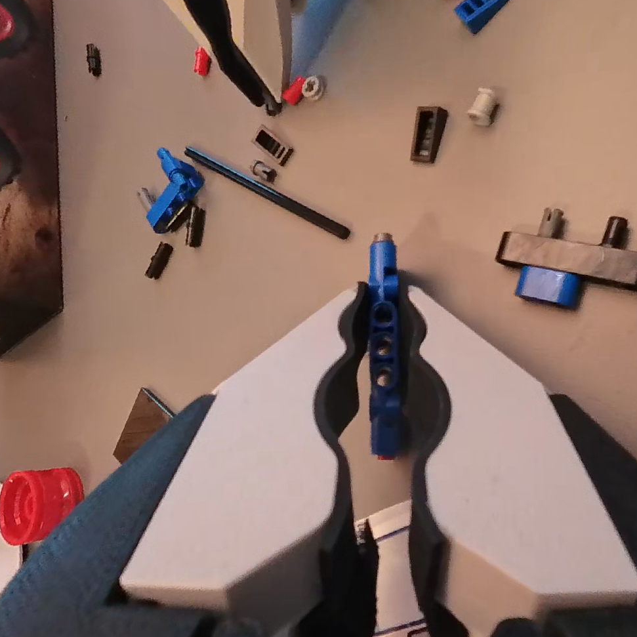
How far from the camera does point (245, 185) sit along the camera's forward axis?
0.680ft

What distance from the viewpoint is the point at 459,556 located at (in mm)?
64

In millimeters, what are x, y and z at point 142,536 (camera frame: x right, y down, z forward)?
(-23, 29, 72)

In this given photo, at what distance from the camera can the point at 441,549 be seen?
6.6 centimetres

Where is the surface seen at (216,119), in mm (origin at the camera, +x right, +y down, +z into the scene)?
(-40, -80, 230)

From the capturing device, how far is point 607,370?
4.74 inches

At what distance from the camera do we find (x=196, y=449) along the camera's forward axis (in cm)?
8.5

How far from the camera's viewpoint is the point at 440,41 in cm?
16.8

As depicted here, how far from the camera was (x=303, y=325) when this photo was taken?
0.116m

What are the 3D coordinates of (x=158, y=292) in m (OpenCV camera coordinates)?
(-0.065, -0.009, 0.235)

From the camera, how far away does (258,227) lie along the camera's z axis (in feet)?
0.669

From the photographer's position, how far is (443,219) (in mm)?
156
